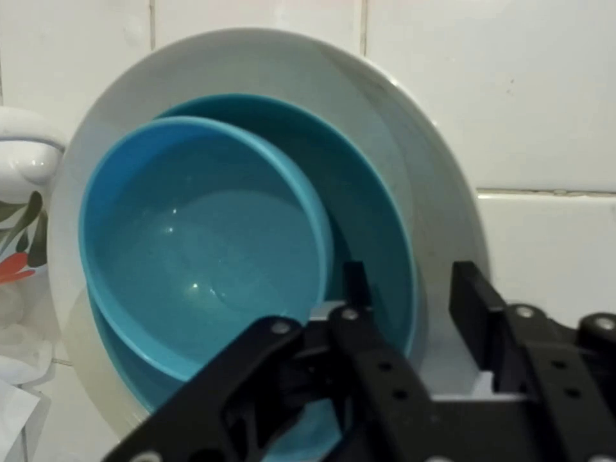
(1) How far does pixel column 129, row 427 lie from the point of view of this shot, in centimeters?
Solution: approximately 23.1 centimeters
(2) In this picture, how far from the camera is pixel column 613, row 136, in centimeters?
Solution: approximately 17.5 centimeters
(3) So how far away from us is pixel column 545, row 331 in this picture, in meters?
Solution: approximately 0.115 meters
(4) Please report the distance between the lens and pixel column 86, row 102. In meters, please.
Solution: approximately 0.266 meters
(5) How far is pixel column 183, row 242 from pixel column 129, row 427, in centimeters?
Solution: approximately 9.6 centimeters
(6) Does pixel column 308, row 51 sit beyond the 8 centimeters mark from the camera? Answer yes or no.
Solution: yes
